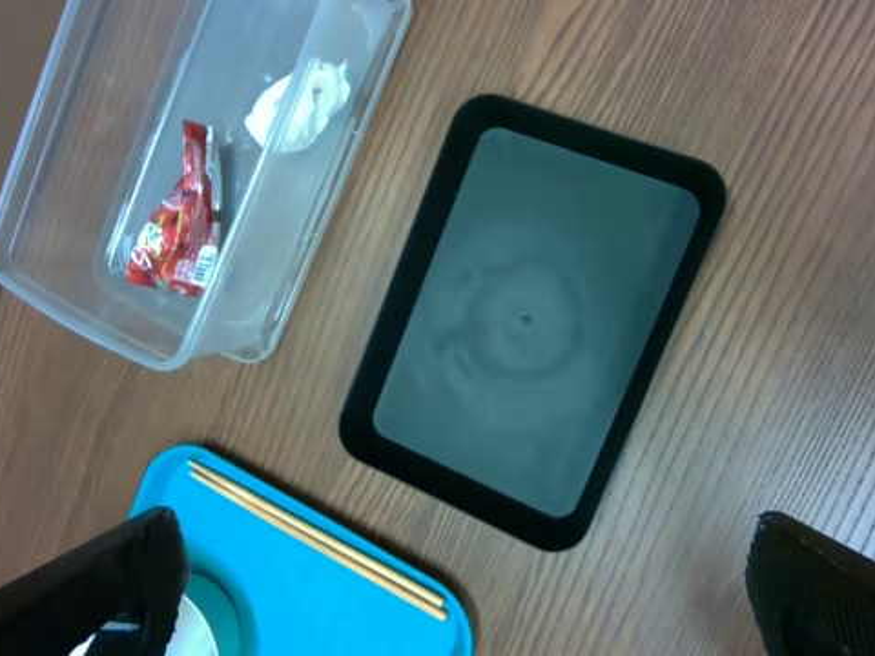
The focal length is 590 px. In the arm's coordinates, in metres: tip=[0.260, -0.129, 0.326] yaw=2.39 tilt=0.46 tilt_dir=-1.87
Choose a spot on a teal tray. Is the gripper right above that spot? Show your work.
Teal tray: pixel (312, 609)
Going straight down, the gripper lands at: (564, 368)
Gap right in the image ≈ -0.196 m
Gap up in the image ≈ -0.199 m
Image right, in the arm's axes = (cos(yaw), sin(yaw)) = (cos(2.39), sin(2.39)) = (-0.731, 0.683)
Image up, in the arm's axes = (-sin(yaw), cos(yaw)) = (-0.683, -0.731)
Move = gap right · image right + gap up · image up = -0.196 · (-0.731, 0.683) + (-0.199) · (-0.683, -0.731) = (0.279, 0.012) m
Target = tip + move = (0.260, -0.129) + (0.279, 0.012) = (0.539, -0.117) m
Length of the move = √(0.279² + 0.012²) = 0.279 m
Lined up (within 0.02 m)? 0.279 ≥ 0.02, so no
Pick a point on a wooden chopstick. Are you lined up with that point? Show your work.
Wooden chopstick: pixel (332, 547)
Going straight down, the gripper lands at: (564, 368)
Gap right in the image ≈ -0.177 m
Gap up in the image ≈ -0.145 m
Image right, in the arm's axes = (cos(yaw), sin(yaw)) = (cos(2.39), sin(2.39)) = (-0.731, 0.683)
Image up, in the arm's axes = (-sin(yaw), cos(yaw)) = (-0.683, -0.731)
Move = gap right · image right + gap up · image up = -0.177 · (-0.731, 0.683) + (-0.145) · (-0.683, -0.731) = (0.228, -0.015) m
Target = tip + move = (0.260, -0.129) + (0.228, -0.015) = (0.488, -0.144) m
Length of the move = √(0.228² + (-0.015)²) = 0.228 m
Lined up (within 0.02 m)? 0.228 ≥ 0.02, so no
